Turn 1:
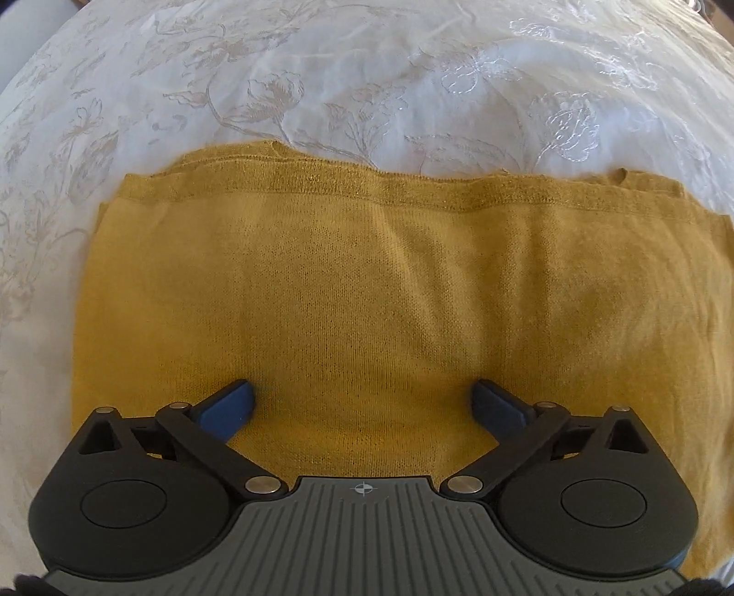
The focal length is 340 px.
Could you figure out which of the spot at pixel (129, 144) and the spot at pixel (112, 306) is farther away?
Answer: spot at pixel (129, 144)
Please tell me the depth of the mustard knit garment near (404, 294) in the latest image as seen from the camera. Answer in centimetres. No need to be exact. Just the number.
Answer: 13
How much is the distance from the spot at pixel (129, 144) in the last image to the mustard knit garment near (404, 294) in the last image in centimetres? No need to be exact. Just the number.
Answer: 21
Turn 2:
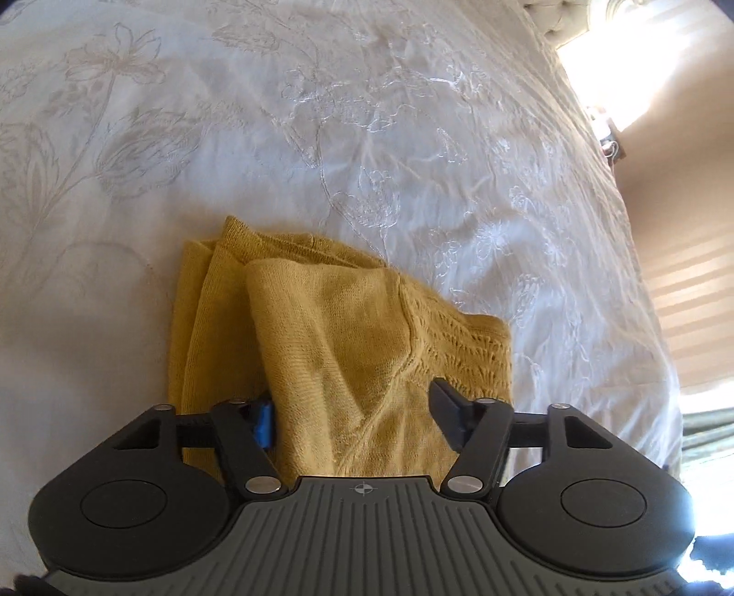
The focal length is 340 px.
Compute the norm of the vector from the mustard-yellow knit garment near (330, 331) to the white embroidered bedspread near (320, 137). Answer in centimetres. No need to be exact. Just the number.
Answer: 13
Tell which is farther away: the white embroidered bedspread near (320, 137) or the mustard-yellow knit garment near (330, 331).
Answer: white embroidered bedspread
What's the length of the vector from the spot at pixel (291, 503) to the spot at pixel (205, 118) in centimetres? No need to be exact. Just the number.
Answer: 19
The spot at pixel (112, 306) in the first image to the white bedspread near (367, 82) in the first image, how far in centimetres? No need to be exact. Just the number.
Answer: 19
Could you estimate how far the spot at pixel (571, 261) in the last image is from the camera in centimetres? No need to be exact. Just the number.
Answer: 43
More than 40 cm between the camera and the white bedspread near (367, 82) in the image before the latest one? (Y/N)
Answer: N
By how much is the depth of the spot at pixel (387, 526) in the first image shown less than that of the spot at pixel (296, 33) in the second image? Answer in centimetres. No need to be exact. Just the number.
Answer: 16
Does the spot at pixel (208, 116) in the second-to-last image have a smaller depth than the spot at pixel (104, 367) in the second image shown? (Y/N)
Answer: N
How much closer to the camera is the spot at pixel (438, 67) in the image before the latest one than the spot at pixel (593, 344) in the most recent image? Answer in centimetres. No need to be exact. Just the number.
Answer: 24
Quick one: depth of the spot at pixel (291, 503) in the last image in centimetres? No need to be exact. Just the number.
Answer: 6
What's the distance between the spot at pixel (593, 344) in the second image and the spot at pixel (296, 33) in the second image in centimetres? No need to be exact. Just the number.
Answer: 53
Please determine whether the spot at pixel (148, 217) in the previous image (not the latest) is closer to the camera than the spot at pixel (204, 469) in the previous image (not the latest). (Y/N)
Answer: N
